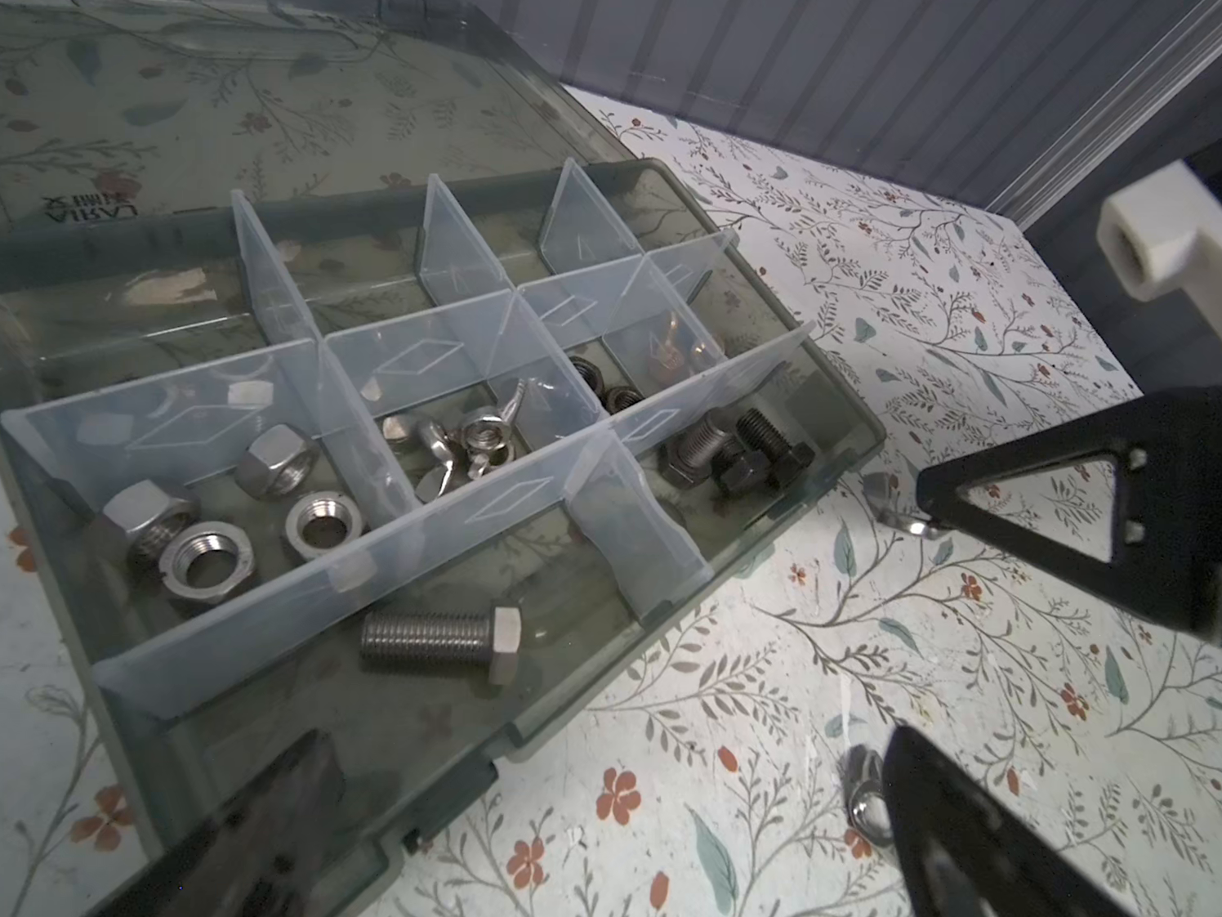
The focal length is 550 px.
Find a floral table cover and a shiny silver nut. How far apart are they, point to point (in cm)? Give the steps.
Floral table cover: at (1193, 763), depth ~ 31.3 cm
Shiny silver nut: at (278, 457), depth ~ 17.7 cm
Difference in the image plane ~ 47.1 cm
Depth difference = 31.3 - 17.7 = 13.6 cm
Straight-line distance = sqrt(difference in the image plane**2 + depth difference**2) = sqrt(47.1**2 + 13.6**2) = 49.0 cm
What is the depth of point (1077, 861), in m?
0.25
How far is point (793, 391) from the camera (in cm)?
30.0
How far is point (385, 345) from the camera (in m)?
0.19
